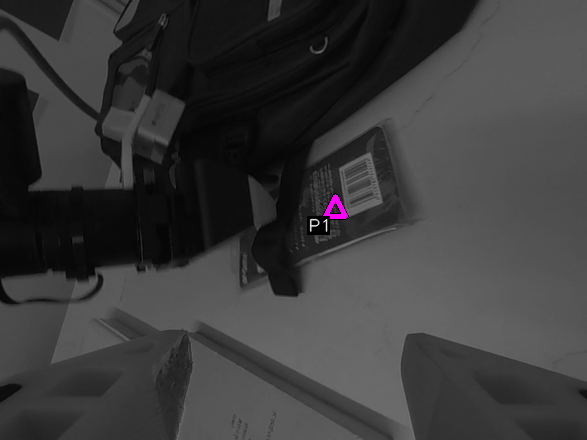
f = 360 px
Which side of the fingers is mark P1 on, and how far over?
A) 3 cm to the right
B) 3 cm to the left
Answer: A
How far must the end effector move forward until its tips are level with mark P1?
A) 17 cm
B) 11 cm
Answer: A
